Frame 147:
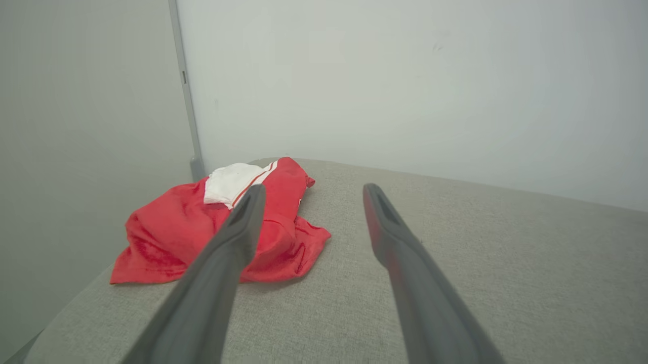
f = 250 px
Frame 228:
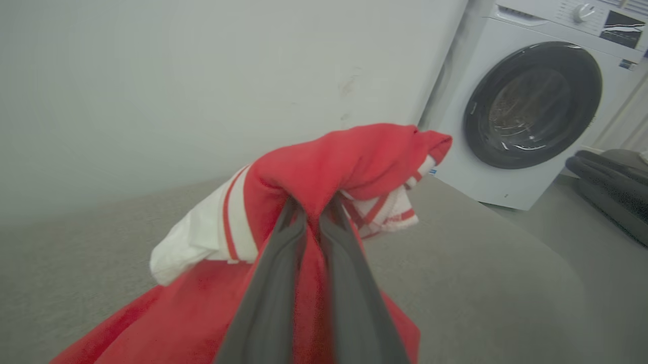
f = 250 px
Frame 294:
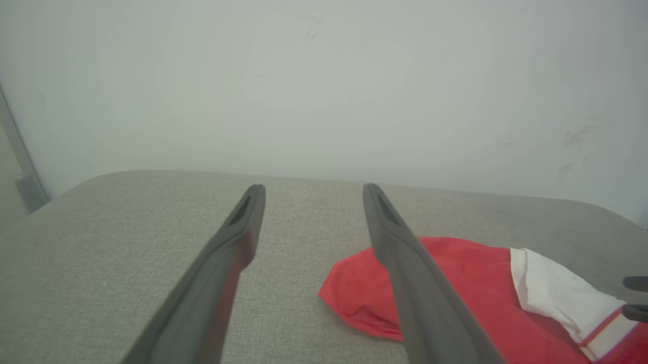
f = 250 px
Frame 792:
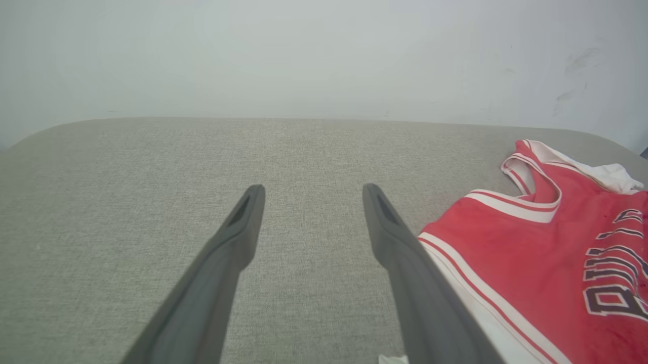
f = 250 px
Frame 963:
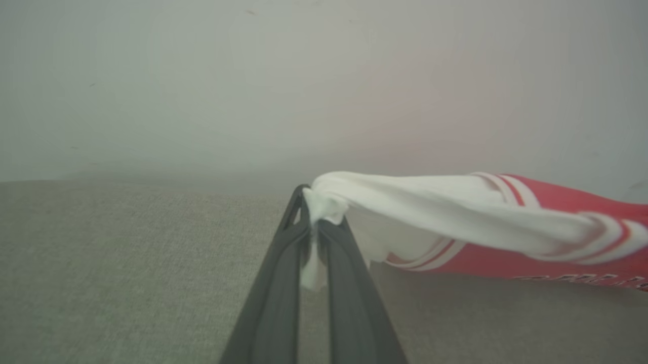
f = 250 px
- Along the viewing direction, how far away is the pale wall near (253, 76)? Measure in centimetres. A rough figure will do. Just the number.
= 35
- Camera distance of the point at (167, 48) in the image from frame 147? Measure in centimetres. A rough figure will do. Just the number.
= 68
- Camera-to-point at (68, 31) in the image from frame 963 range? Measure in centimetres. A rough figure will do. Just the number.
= 31
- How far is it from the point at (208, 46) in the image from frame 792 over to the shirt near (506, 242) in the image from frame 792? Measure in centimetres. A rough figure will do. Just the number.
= 56
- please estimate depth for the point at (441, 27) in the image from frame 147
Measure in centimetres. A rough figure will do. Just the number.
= 55
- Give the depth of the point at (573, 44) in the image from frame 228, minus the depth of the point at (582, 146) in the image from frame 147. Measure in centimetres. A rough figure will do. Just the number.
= 15
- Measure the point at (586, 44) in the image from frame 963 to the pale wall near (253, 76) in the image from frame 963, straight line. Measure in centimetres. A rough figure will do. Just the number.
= 47
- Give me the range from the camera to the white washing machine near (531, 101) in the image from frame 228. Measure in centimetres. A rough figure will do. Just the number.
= 85
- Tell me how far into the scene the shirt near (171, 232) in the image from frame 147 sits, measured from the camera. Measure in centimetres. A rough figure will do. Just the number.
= 27
